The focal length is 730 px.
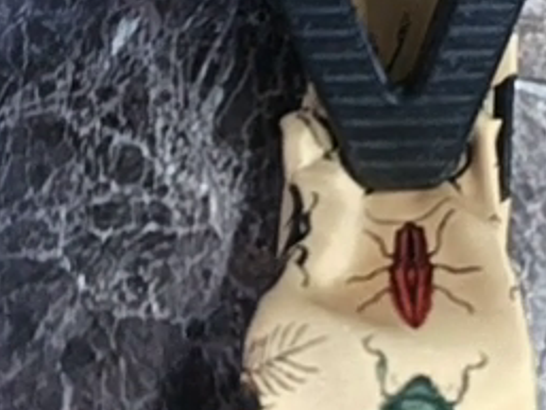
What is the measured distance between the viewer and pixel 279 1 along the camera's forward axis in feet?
0.329

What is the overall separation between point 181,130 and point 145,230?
0.067 feet

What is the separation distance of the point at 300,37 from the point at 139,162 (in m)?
0.044

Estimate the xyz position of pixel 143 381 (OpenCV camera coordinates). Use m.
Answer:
(-0.021, 0.029, 0.117)

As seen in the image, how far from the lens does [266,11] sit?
0.144 m

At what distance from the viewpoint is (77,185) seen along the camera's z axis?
0.430ft

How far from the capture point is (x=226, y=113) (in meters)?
0.135

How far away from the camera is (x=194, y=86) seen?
138 mm

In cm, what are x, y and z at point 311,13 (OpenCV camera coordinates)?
(0.5, -2.7, 10.1)

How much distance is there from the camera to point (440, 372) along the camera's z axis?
7.9cm

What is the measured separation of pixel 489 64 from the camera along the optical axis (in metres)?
0.101

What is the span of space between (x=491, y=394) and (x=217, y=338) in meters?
0.053

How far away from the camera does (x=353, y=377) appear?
8.0cm

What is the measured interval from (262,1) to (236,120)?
28mm

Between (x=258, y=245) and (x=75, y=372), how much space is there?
38 mm

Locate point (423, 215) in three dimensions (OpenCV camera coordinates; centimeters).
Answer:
(2.2, 0.2, 10.4)

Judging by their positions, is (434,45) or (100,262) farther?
(100,262)

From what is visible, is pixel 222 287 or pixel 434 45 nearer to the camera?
pixel 434 45

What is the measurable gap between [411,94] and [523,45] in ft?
0.149

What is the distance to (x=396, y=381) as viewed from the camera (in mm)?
79
